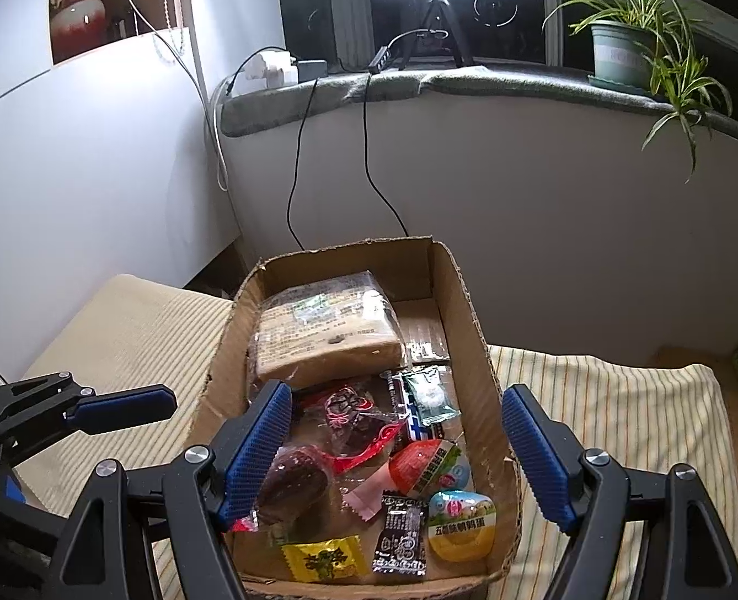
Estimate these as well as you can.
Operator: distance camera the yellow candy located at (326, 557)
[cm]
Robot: 15 cm, roughly.
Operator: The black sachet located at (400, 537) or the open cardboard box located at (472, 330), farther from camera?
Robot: My answer is the open cardboard box.
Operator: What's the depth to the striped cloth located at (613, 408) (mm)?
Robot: 193 mm.
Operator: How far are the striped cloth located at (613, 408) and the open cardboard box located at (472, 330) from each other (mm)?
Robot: Close to 129 mm.
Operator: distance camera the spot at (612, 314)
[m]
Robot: The spot at (612, 314) sits about 0.50 m away.
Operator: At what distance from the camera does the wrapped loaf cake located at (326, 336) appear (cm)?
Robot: I'd say 23 cm.
